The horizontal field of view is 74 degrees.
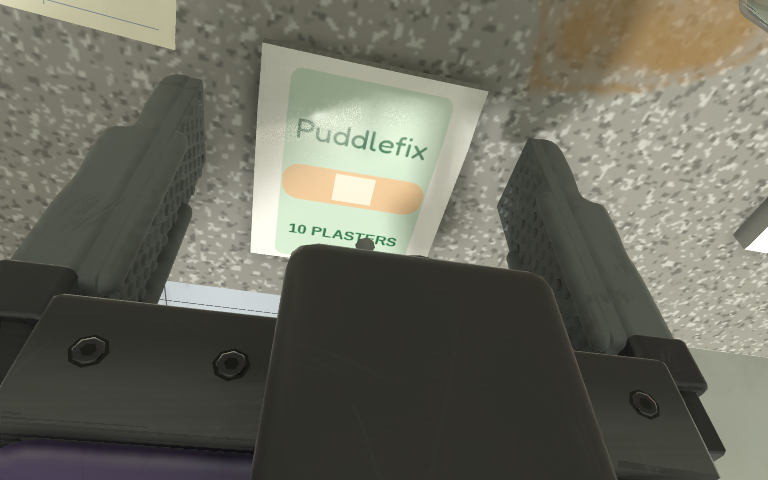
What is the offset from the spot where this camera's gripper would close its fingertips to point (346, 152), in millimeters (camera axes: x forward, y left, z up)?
(25, 8, 3)

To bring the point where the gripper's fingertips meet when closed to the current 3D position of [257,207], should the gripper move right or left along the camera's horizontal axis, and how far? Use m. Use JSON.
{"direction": "left", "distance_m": 0.043}

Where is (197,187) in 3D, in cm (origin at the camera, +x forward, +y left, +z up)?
(20.2, 7.4, 2.1)

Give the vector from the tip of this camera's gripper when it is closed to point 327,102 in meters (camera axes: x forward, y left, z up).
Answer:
(0.014, 0.013, 0.018)

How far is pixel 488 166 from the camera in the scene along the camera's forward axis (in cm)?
19.8

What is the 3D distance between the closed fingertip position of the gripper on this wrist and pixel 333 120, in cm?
2.4

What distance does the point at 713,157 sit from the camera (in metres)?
0.197

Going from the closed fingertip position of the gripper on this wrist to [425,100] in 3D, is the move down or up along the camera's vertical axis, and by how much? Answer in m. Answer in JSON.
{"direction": "up", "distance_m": 0.019}

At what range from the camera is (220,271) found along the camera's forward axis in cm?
23.6

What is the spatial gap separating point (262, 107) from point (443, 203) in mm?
76

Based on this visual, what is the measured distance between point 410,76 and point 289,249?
0.089 m

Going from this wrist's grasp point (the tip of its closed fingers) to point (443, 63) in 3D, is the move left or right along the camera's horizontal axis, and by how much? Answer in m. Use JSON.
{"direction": "right", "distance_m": 0.026}

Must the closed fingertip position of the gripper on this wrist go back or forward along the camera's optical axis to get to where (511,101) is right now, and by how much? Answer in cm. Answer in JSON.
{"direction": "forward", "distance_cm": 2.3}

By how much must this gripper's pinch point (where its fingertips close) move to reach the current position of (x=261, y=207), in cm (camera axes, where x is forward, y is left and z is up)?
(4.2, 4.2, -1.5)

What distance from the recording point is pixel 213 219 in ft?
0.702

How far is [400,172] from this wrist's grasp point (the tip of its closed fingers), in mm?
34

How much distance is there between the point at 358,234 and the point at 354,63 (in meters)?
0.071

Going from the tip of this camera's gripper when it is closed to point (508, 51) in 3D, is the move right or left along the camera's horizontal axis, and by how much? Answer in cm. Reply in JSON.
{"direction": "right", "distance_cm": 4.7}

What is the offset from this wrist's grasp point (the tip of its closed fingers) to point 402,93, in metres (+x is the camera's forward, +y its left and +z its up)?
(0.012, -0.012, 0.020)

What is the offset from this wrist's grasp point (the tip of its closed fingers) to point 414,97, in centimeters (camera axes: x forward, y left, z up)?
(1.3, -1.6, 1.9)
